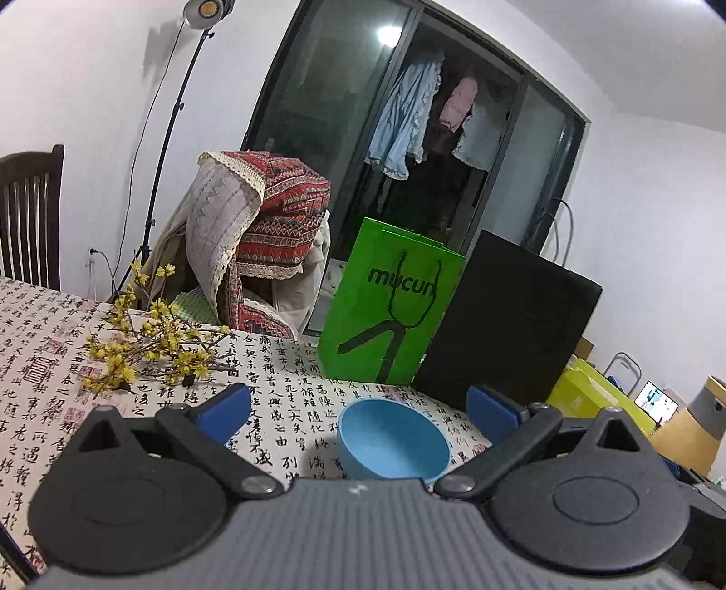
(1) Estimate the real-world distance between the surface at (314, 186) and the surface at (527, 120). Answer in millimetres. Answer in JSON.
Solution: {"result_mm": 2020}
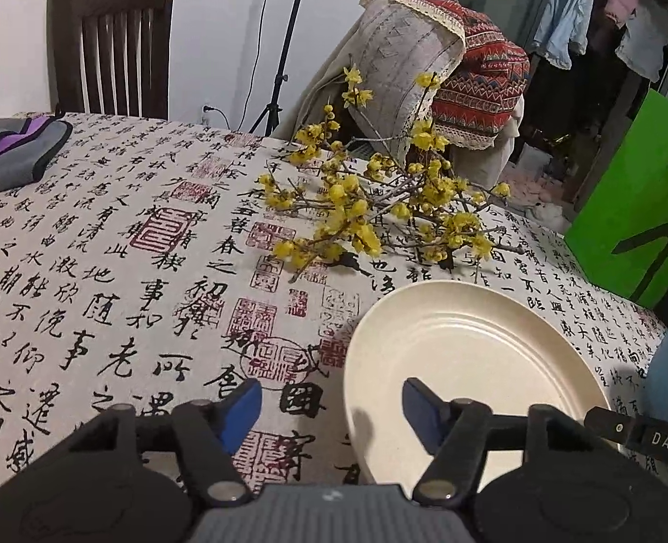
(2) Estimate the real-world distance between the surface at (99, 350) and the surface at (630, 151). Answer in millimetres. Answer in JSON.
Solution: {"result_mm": 595}
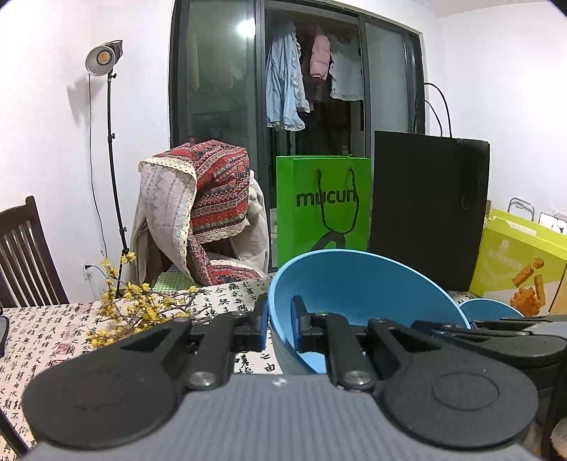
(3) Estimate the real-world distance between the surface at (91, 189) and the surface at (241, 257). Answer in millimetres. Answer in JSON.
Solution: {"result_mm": 1160}
